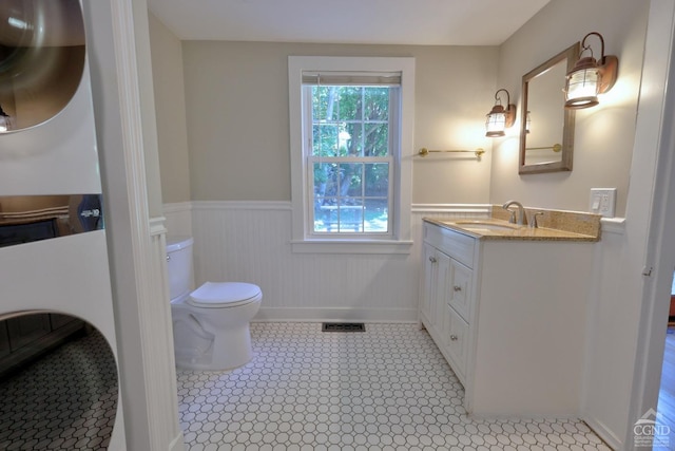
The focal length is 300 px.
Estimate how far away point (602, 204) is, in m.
1.35
